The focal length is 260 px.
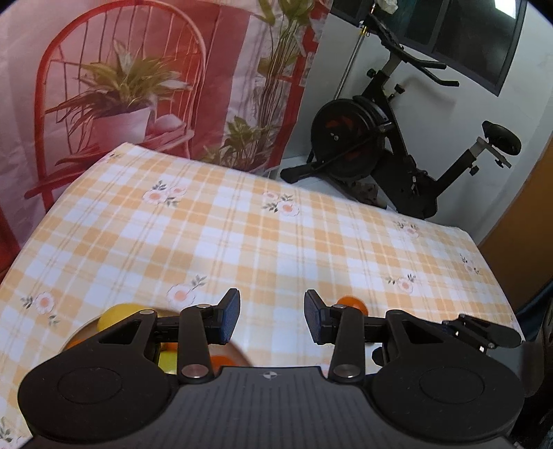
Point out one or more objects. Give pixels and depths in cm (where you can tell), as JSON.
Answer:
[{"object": "bowl", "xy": [74, 337], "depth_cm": 16.7}, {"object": "yellow fruit", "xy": [118, 314]}, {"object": "orange-and-white checked cloth", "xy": [242, 235], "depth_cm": 35.2}, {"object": "black exercise bike", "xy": [380, 138], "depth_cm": 115.1}, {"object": "orange", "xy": [353, 304]}]

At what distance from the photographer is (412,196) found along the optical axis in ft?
3.611

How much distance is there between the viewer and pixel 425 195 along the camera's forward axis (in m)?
1.063

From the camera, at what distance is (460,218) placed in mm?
1173

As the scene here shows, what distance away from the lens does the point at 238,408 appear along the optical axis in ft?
0.157

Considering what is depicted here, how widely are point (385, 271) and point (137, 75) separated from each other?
23.21 inches

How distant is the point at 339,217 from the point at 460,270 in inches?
11.37

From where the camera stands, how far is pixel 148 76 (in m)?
0.424

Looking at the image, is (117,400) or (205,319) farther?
(205,319)

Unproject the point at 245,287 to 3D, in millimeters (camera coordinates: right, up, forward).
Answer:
(-29, -62, 293)

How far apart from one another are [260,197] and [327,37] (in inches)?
50.61

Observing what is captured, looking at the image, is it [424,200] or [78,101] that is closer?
[78,101]

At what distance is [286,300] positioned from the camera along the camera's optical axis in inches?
11.52

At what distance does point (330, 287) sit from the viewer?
0.323m

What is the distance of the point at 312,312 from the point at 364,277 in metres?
0.257

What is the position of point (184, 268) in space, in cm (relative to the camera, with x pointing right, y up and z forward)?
(-10.1, -4.1, 28.8)

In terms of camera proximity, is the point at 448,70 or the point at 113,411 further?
the point at 448,70

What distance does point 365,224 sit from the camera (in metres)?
0.448
